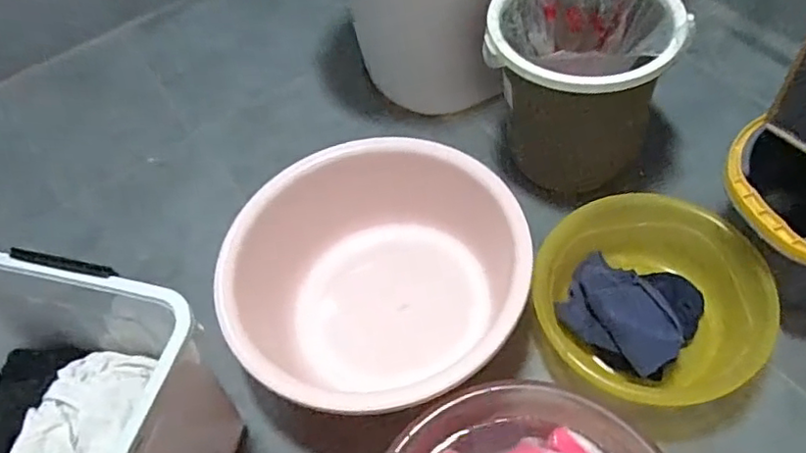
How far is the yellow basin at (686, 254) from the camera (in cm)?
82.8
